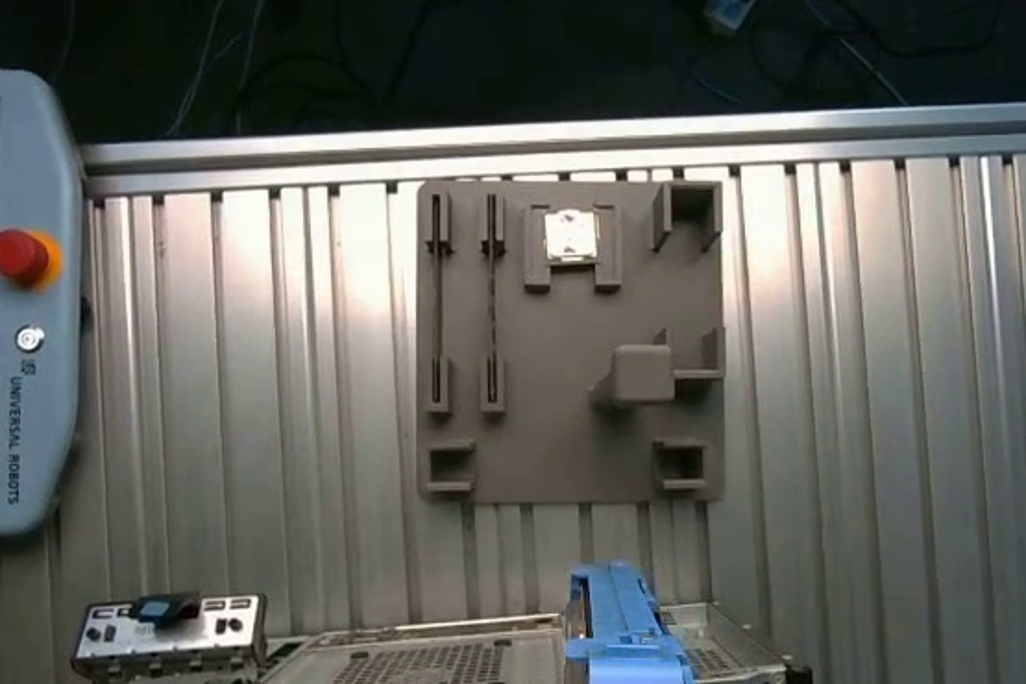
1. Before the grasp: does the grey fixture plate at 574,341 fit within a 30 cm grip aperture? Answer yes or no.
Yes.
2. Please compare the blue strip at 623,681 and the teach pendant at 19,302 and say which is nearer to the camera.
blue strip
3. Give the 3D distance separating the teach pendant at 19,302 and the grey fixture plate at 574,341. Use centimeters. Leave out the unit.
35.1
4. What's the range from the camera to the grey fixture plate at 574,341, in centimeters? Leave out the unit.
49.4
